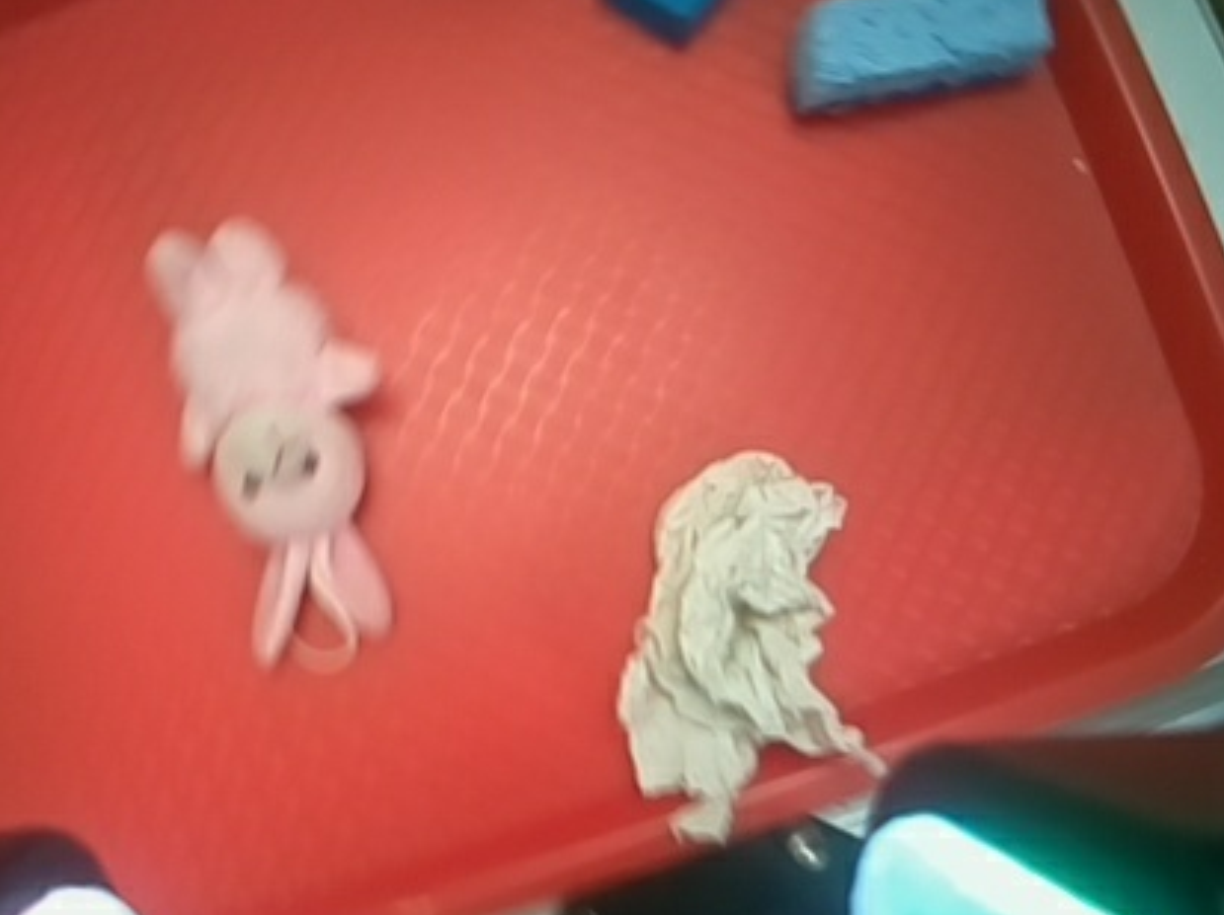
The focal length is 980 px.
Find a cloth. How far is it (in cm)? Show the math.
Pixel: (715, 685)
Endpoints: (710, 468), (754, 769)
Span in pixels = sqrt((754 - 710)**2 + (769 - 468)**2) = 304 px
True span ~ 7.8 cm
Depth = focal length * true span / span in pixels = 980 * 7.8 / 304 = 25.1 cm
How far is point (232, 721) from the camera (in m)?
0.28
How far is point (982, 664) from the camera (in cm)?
26.5
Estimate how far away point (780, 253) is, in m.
0.27
